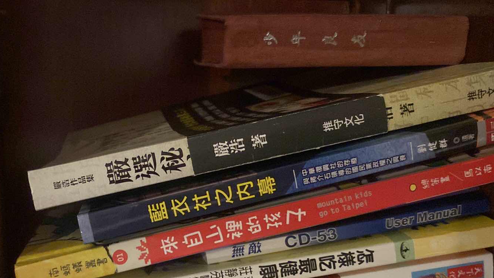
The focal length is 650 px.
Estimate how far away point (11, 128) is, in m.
0.39
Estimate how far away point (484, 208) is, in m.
0.33
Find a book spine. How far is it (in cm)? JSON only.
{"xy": [299, 264], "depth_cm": 30.9}
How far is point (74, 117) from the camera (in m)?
0.40
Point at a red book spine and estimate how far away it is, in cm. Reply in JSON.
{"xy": [330, 205], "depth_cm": 30.3}
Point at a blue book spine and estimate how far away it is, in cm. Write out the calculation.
Pixel: (270, 180)
Edge pixels: (80, 226), (477, 129)
Size in pixels = √((477 - 80)² + (226 - 129)²) = 409 px
Actual size ≈ 18.7 cm
Distance = focal length · actual size / size in pixels = 650 · 18.7 / 409 = 29.7 cm
